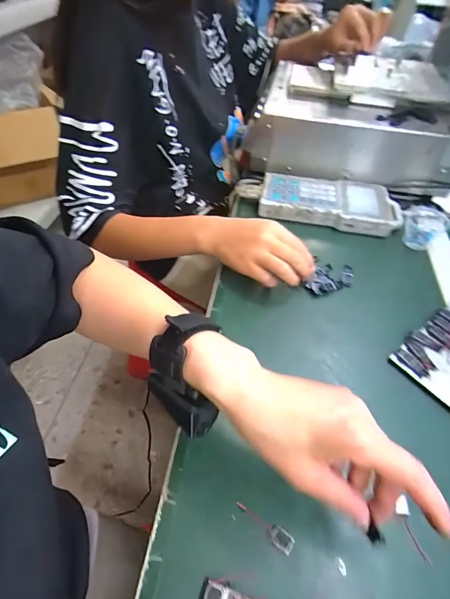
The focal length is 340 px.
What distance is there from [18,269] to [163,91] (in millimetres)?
456

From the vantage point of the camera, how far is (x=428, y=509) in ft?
0.655

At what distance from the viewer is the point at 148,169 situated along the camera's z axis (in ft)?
2.109

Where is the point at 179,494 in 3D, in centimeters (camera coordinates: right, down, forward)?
(-3.9, 16.7, 29.2)

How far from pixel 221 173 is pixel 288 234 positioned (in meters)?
0.441

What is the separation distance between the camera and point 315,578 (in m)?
0.256

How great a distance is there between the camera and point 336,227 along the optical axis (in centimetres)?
53.3

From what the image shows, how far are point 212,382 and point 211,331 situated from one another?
0.048 m

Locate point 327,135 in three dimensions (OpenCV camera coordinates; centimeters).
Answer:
(16.7, -26.6, 55.4)

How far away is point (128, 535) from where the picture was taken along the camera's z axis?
1.267 feet

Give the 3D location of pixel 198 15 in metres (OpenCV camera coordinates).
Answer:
(-0.049, -0.518, 0.619)

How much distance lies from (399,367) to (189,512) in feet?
0.859

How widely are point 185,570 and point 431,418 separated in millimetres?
271

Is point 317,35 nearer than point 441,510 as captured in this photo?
No

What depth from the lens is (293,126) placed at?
55.4 cm

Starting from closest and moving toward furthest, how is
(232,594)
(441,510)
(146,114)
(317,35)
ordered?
(441,510), (232,594), (146,114), (317,35)

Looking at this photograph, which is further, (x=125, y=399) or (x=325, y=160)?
(x=125, y=399)

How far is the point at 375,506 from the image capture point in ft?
0.763

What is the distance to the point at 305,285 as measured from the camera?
0.448 m

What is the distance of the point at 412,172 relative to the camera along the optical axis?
0.572 m

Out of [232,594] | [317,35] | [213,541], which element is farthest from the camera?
[317,35]

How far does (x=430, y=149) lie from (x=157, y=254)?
0.458m

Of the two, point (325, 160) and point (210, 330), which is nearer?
point (210, 330)
